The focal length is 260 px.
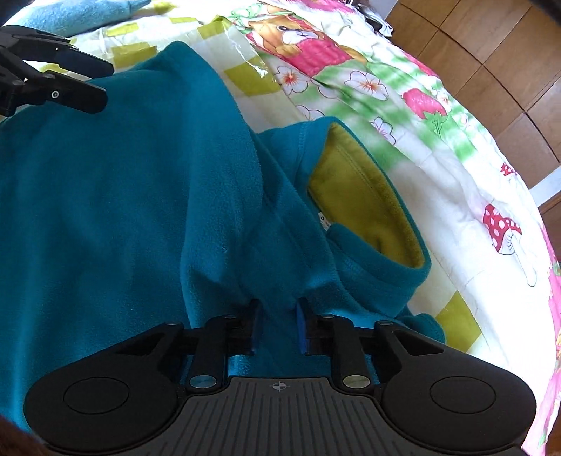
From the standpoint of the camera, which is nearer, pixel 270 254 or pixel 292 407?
pixel 292 407

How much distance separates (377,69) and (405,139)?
244 mm

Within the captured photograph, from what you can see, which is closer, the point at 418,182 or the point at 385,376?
the point at 385,376

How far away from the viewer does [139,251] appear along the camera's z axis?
0.128m

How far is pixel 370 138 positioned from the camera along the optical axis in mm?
257

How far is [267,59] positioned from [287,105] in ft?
0.276

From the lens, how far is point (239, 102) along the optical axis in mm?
235

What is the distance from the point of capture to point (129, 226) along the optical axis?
0.131 metres

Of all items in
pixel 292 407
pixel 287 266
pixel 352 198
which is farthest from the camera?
pixel 352 198

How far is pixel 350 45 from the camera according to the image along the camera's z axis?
0.466 metres

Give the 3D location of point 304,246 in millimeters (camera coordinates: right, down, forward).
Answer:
(11, 2, 128)

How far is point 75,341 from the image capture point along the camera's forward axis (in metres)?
0.099

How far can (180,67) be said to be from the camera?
6.41 inches

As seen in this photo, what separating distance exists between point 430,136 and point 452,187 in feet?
0.308

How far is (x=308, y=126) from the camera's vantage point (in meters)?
0.164

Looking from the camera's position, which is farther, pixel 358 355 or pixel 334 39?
pixel 334 39

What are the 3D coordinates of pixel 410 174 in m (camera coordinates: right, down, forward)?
(0.136, -0.071, 0.246)

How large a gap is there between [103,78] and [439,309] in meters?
0.338

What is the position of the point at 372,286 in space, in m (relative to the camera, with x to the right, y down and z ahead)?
(0.047, 0.022, 0.127)

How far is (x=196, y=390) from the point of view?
2.09 inches

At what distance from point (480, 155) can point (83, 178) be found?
0.575m

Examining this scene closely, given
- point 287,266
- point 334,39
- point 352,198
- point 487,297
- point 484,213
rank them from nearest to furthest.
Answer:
1. point 287,266
2. point 352,198
3. point 487,297
4. point 484,213
5. point 334,39

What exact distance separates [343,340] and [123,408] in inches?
2.56
